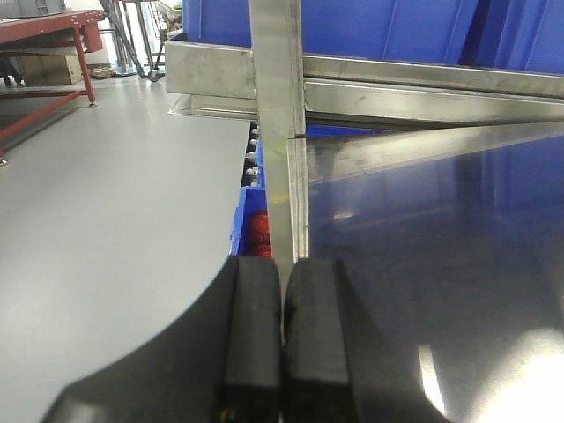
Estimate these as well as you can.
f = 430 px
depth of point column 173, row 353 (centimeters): 7
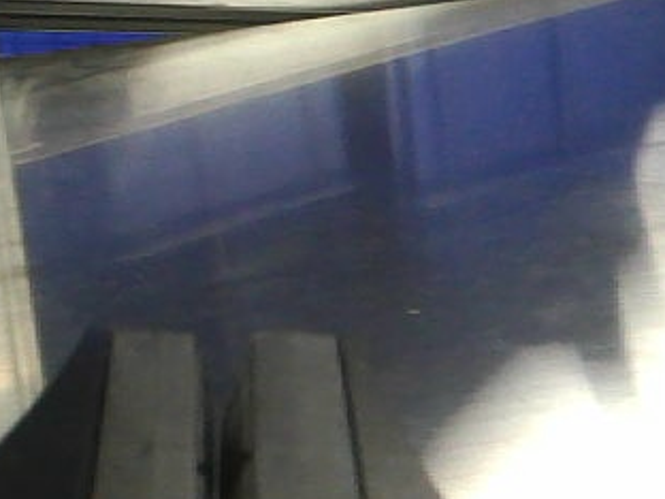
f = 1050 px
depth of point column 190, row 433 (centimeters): 9
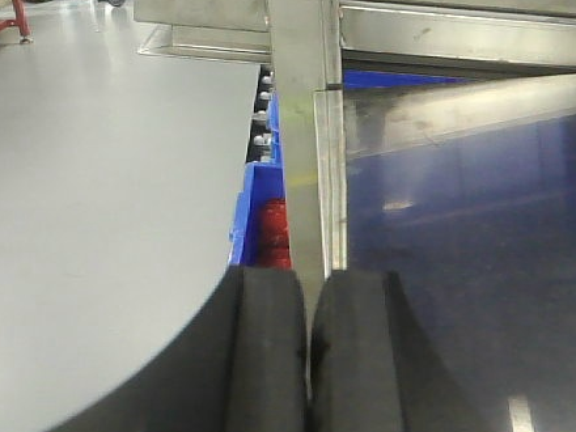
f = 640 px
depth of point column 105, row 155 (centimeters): 245
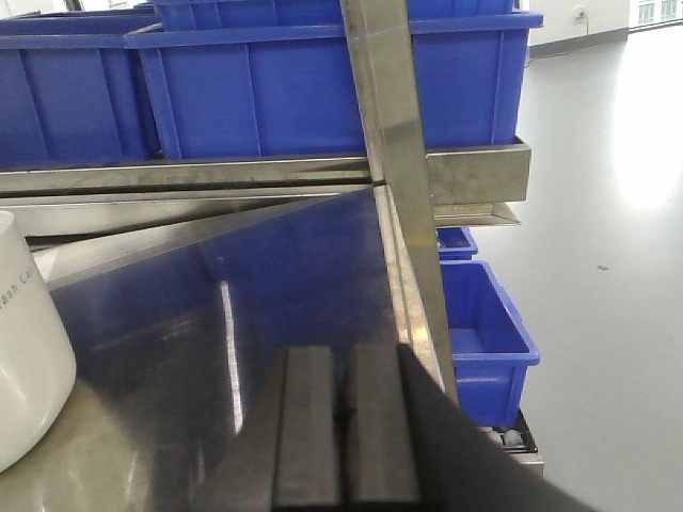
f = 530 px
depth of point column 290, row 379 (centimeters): 10
